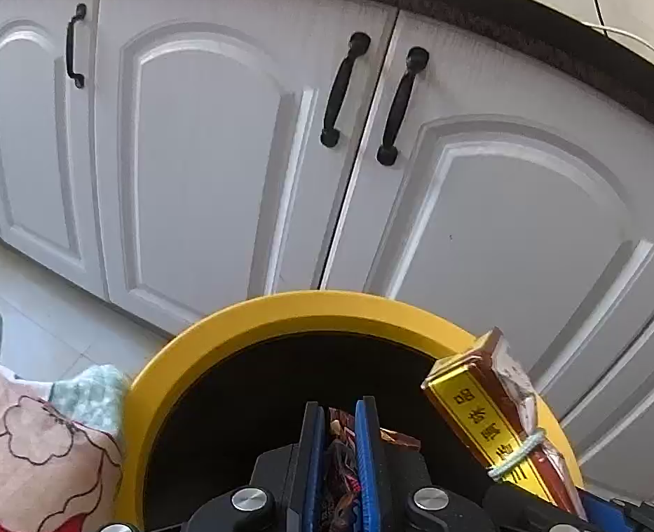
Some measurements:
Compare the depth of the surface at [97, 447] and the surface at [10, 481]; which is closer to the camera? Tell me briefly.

I'd say the surface at [10, 481].

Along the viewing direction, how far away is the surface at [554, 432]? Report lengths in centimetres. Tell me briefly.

Depth: 24 centimeters.

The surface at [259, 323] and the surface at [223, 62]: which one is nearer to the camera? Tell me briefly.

The surface at [259, 323].

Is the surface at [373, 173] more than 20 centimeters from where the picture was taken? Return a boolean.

True

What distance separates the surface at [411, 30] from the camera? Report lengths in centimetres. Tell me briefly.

Looks like 36 centimeters.

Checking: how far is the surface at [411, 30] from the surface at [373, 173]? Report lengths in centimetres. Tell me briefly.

About 16 centimeters.

